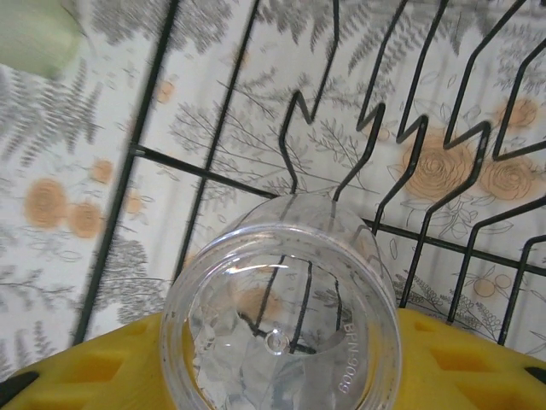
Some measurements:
does pixel 522,358 sit closer to the lens than pixel 66,197 does
(Y/N)
=> Y
Give the 3D distance separating pixel 56,96 and pixel 312,308.
=> 0.292 m
Where along the depth axis is pixel 56,96, counting from the camera?
=> 0.271 m
Checking: how far is pixel 502,31 from my camera right now?
=> 0.205 m
